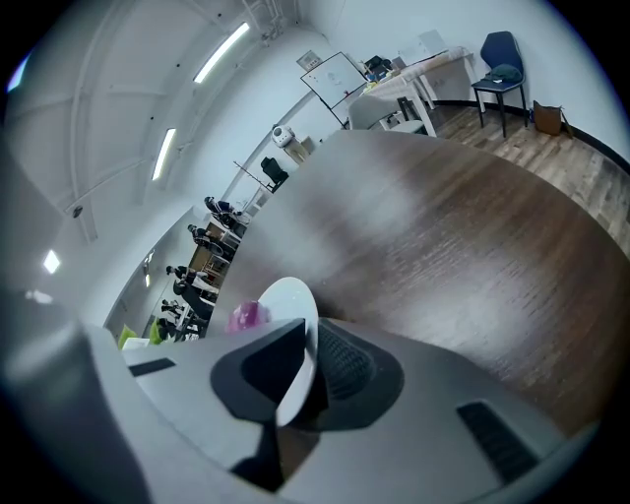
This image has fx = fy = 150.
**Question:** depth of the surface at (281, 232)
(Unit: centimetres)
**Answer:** About 37.6 centimetres.

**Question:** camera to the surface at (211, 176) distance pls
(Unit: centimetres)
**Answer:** About 360.3 centimetres.

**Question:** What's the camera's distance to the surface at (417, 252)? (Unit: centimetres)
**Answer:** About 10.8 centimetres.

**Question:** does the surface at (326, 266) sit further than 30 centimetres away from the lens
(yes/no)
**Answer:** No.

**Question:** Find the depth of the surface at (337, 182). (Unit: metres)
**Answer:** About 0.292 metres.

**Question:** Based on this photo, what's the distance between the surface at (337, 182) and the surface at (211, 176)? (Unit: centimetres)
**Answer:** About 491.4 centimetres.

